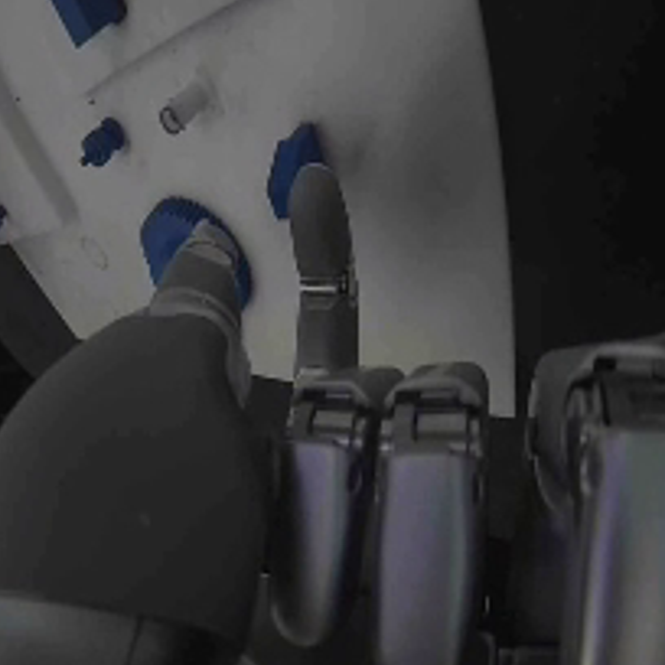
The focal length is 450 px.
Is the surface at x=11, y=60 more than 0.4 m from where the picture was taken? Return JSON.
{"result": false}
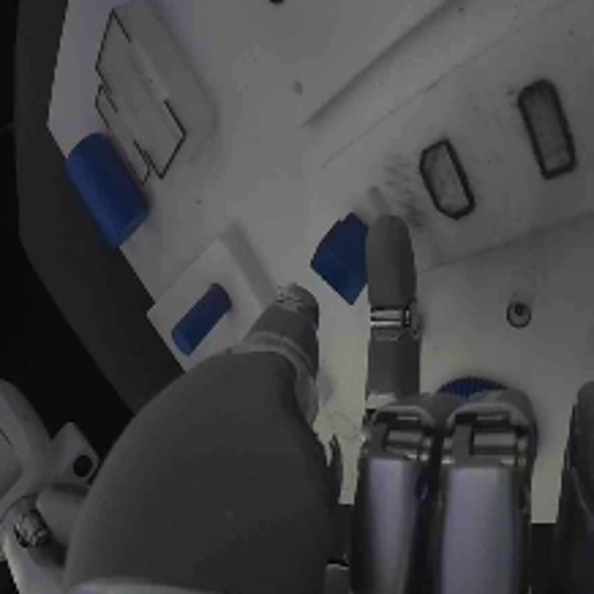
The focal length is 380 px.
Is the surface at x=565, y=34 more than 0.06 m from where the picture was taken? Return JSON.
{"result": true}
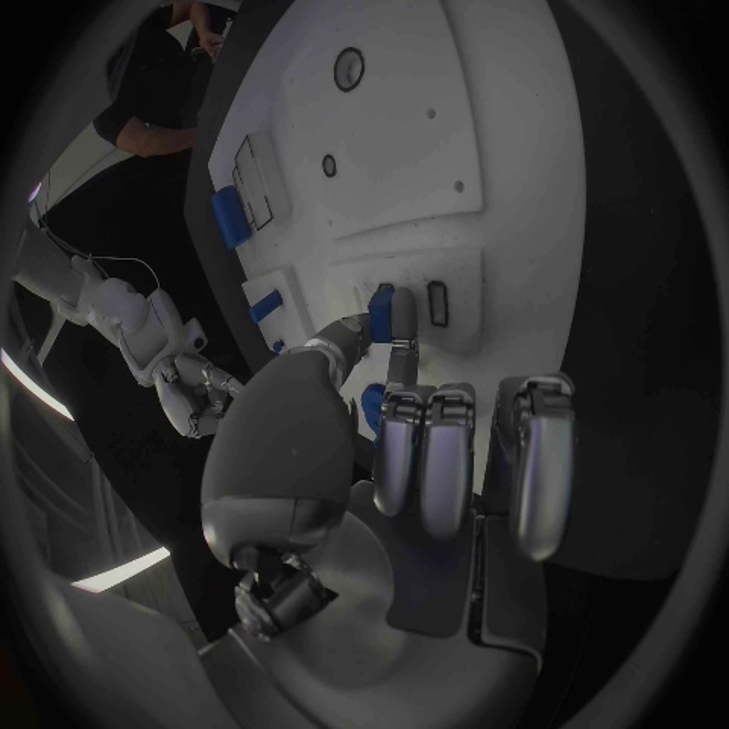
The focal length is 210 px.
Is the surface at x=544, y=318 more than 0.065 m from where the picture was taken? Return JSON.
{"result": true}
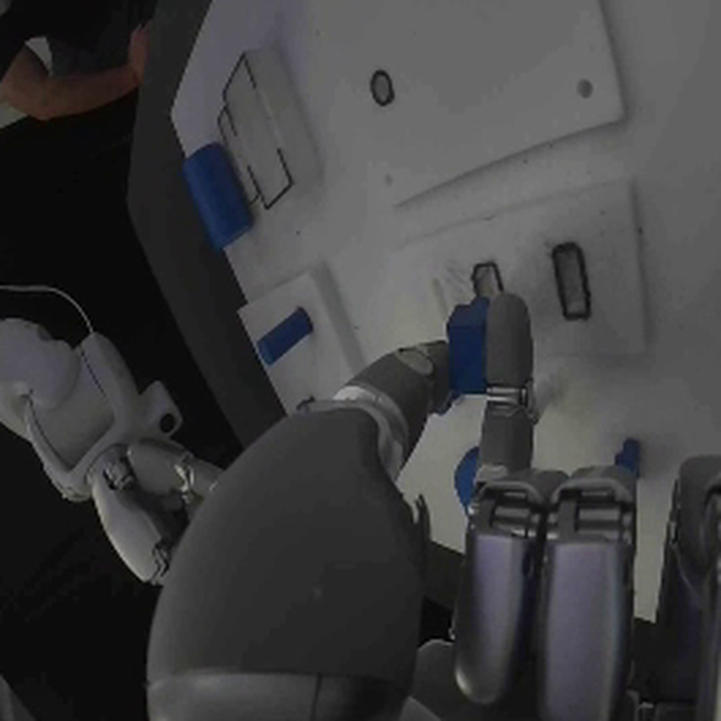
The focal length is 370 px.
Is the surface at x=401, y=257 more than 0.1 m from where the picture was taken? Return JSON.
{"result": true}
